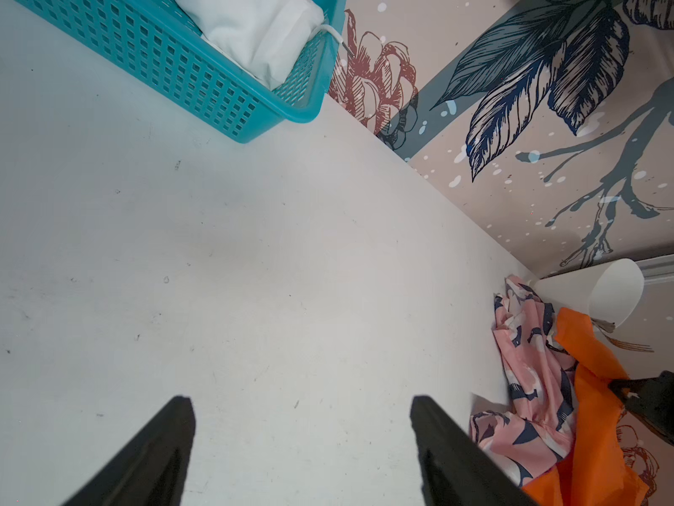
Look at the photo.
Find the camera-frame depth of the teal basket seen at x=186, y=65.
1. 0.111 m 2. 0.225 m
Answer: 2
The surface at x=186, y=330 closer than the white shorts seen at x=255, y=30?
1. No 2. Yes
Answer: 2
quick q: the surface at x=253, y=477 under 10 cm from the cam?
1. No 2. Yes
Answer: 1
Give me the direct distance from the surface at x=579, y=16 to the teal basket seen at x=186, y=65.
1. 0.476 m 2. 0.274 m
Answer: 1
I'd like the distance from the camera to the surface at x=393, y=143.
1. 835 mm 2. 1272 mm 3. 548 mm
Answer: 3
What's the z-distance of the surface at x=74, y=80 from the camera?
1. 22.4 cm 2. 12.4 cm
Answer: 1
